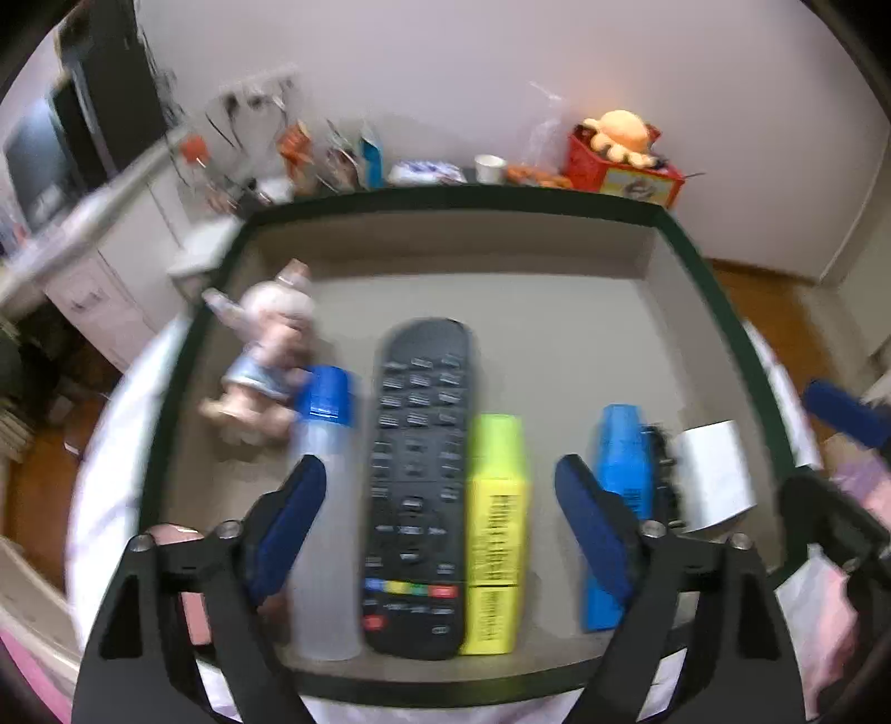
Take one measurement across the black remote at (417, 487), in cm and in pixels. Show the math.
True size ≈ 3.9 cm
Opposite edges: (369, 485), (467, 490)
Apparent size = √((467 − 369)² + (490 − 485)²) = 98 px
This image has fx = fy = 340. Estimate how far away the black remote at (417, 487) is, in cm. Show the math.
Distance from the camera = focal length × true size / apparent size = 340 × 3.9 / 98 = 13.5 cm
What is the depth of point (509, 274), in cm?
21.2
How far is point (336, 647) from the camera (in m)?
0.09
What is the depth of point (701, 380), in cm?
15.5
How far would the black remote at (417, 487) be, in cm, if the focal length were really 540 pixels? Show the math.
Distance from the camera = focal length × true size / apparent size = 540 × 3.9 / 98 = 21.5 cm
